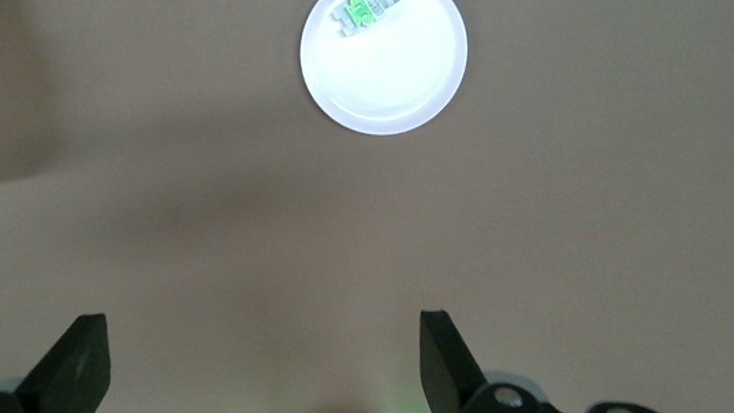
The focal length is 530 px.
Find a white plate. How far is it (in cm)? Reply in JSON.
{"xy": [383, 80], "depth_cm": 60.4}
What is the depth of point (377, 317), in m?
0.670
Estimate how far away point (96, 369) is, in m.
0.140
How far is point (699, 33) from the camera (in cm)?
58.2
